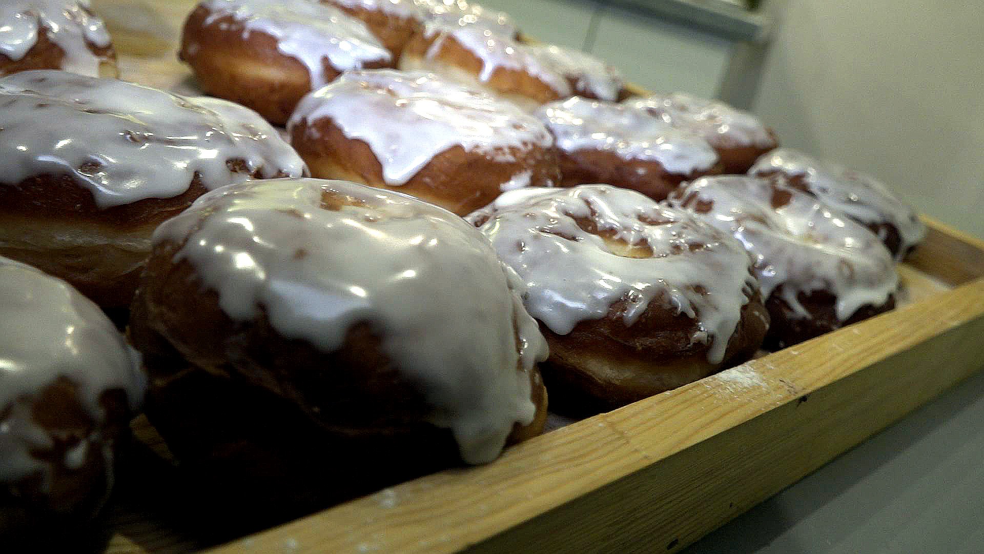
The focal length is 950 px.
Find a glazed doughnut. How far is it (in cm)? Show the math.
Location: (331, 339)
Opposite edges: (133, 315), (534, 365)
Size in the image = √((534 - 133)² + (365 - 315)²) = 404 px
Actual size ≈ 9.8 cm
Distance from the camera = focal length · actual size / size in the image = 950 · 9.8 / 404 = 23.0 cm
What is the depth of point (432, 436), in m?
0.232
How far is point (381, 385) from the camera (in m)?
0.223
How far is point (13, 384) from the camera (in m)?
0.203
